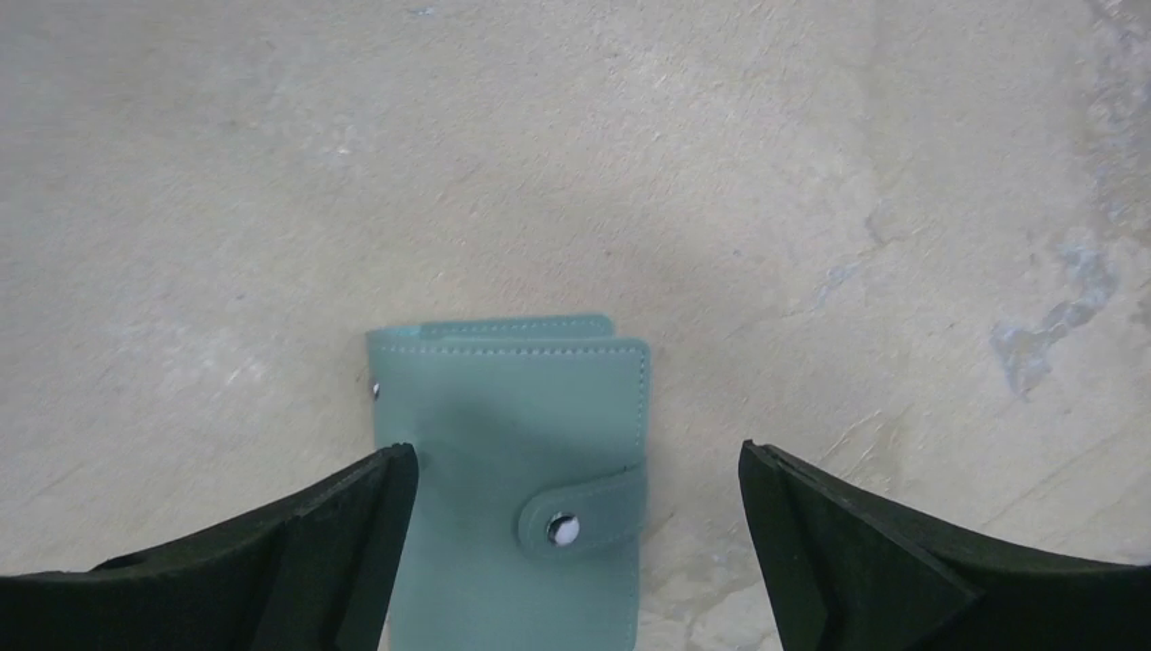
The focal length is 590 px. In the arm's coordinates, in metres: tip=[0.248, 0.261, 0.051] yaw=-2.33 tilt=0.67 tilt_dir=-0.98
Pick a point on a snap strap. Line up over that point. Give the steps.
Snap strap: at (581, 518)
Where the gripper would land: (562, 450)
Offset right in the picture ~ 0.006 m
Offset up in the picture ~ -0.021 m
Picture right, in the arm's axes = (cos(yaw), sin(yaw)) = (cos(-2.33), sin(-2.33)) = (-0.688, -0.725)
Picture up, in the arm's axes = (-sin(yaw), cos(yaw)) = (0.725, -0.688)
Move = offset right * picture right + offset up * picture up = 0.006 * (-0.688, -0.725) + (-0.021) * (0.725, -0.688) = (-0.019, 0.010) m
New position = tip + move = (0.248, 0.261) + (-0.019, 0.010) = (0.229, 0.271) m
Length of the move = sqrt((-0.019)**2 + 0.010**2) = 0.021 m
Lined up before moving (within 0.02 m)? 0.021 >= 0.02, so no
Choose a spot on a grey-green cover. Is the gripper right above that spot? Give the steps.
Grey-green cover: at (513, 393)
Where the gripper would land: (562, 450)
Offset right in the picture ~ -0.014 m
Offset up in the picture ~ 0.017 m
Picture right, in the arm's axes = (cos(yaw), sin(yaw)) = (cos(-2.33), sin(-2.33)) = (-0.688, -0.725)
Picture up, in the arm's axes = (-sin(yaw), cos(yaw)) = (0.725, -0.688)
Move = offset right * picture right + offset up * picture up = -0.014 * (-0.688, -0.725) + 0.017 * (0.725, -0.688) = (0.022, -0.002) m
New position = tip + move = (0.248, 0.261) + (0.022, -0.002) = (0.270, 0.259) m
Length of the move = sqrt(0.022**2 + (-0.002)**2) = 0.022 m
Lined up (within 0.02 m)? 0.022 >= 0.02, so no
